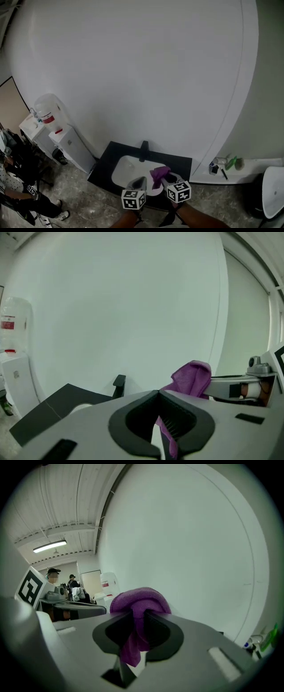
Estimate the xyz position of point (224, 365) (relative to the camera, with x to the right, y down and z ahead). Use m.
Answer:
(0.622, 0.151, 0.476)

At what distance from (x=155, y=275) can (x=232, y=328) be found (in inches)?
26.21

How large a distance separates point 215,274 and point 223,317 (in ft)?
1.084

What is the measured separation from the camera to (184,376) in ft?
0.403

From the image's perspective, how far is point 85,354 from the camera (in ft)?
1.612

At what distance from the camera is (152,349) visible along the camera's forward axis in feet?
1.536

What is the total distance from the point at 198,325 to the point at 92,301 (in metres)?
0.629

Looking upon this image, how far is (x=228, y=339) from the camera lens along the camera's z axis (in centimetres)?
44.9

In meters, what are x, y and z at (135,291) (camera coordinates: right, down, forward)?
(-0.042, -0.295, 0.437)

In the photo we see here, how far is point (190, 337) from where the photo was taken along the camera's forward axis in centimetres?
45.2

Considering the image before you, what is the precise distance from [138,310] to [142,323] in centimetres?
7.4

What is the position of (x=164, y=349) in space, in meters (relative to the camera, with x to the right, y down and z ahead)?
(0.123, 0.019, 0.466)

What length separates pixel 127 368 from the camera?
19.17 inches

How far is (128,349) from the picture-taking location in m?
0.474

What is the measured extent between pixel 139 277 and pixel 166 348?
1.424ft

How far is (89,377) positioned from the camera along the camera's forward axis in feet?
1.673

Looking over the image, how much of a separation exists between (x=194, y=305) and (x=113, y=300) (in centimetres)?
46.1

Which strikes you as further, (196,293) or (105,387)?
(105,387)

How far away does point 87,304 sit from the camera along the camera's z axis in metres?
0.457
